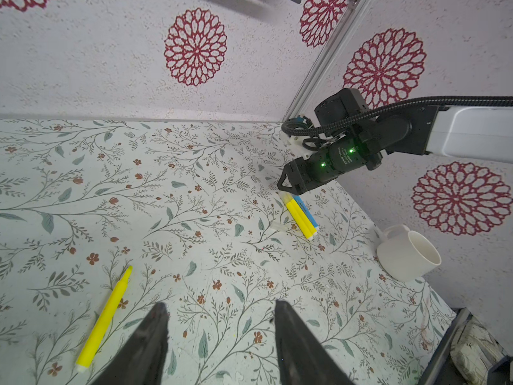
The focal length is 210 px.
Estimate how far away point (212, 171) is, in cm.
52.3
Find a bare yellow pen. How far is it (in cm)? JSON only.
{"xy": [104, 316], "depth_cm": 27.3}
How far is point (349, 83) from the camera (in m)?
0.726
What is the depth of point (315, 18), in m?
0.622
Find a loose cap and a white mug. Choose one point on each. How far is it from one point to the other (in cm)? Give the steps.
Loose cap: at (280, 227), depth ≈ 48.7 cm
White mug: at (410, 255), depth ≈ 48.9 cm
Gap across the image ≈ 30.4 cm
Depth gap = 48.9 − 48.7 = 0.2 cm
Distance = √(gap across the image² + depth gap²) = √(30.4² + 0.2²) = 30.4 cm
